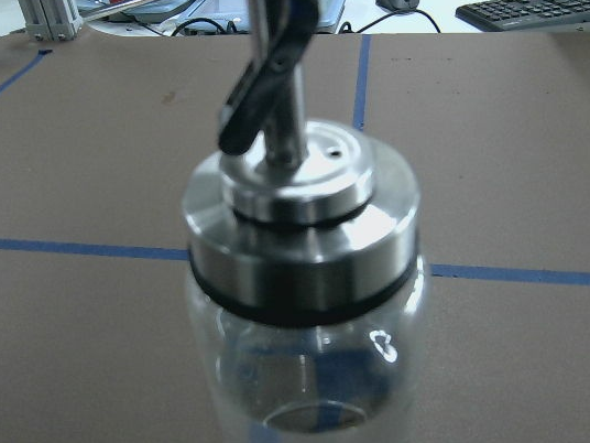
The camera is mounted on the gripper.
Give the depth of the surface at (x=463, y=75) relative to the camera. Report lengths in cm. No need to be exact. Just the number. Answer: 53
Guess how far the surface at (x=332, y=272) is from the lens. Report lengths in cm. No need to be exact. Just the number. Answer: 9
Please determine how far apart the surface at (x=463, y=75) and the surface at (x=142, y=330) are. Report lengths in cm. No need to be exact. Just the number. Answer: 41
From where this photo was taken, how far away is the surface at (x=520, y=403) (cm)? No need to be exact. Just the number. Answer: 25
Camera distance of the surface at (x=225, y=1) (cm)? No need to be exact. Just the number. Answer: 100
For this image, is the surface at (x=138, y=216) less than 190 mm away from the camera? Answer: no
